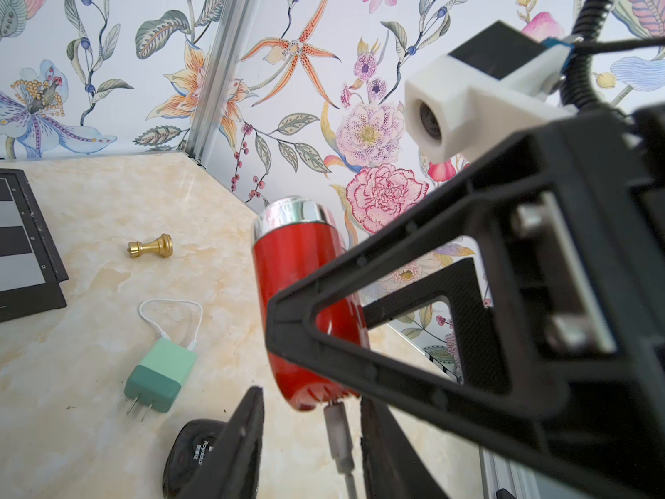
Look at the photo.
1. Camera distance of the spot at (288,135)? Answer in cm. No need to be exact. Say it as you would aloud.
Fifty-seven centimetres
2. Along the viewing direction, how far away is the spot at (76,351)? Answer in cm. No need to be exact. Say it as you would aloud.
Twenty-three centimetres
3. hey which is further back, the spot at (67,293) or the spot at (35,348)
The spot at (67,293)
